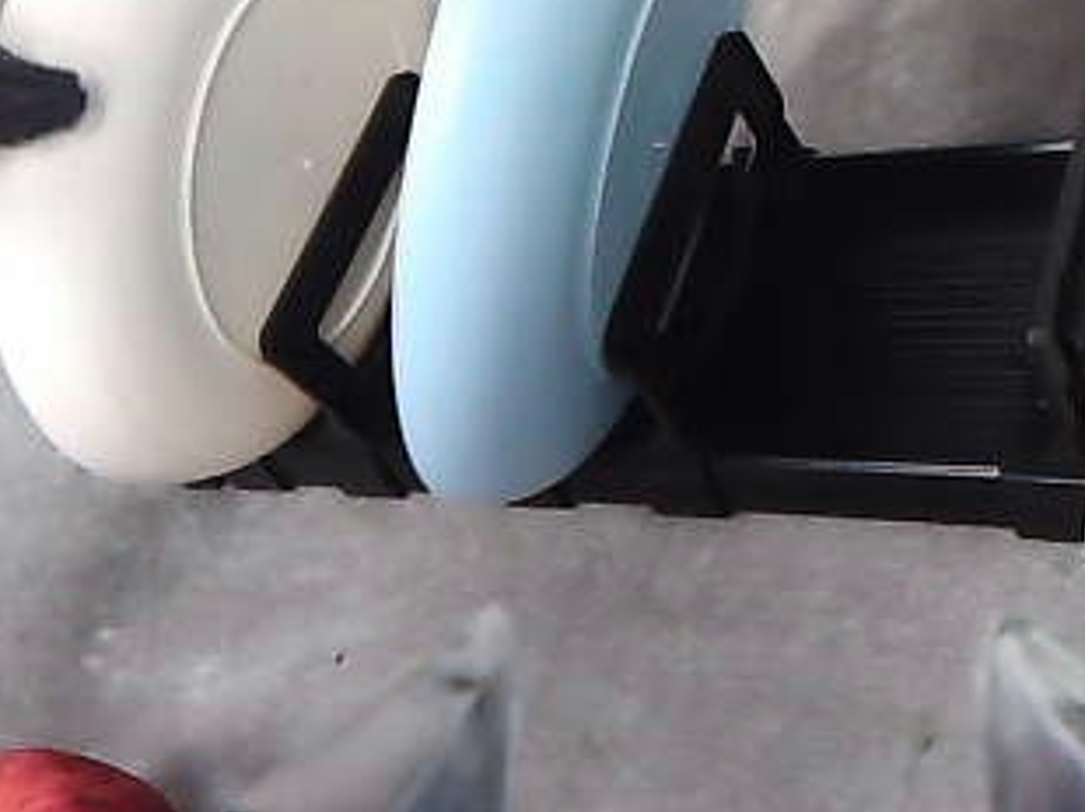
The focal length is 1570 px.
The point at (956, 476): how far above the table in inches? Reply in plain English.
Its height is 0.8 in.
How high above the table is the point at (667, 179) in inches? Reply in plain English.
It's 3.0 in up.
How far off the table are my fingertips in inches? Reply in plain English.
The drop is 8.7 in.
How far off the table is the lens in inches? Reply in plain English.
It's 13.1 in up.
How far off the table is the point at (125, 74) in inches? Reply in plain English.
It's 5.9 in up.
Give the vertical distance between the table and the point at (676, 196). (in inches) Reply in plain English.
Its height is 2.8 in.
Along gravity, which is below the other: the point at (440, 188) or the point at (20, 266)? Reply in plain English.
The point at (20, 266) is lower.
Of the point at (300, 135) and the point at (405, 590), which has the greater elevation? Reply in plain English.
The point at (300, 135) is higher.
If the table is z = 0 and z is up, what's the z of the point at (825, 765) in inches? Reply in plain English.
Its height is 0.0 in.
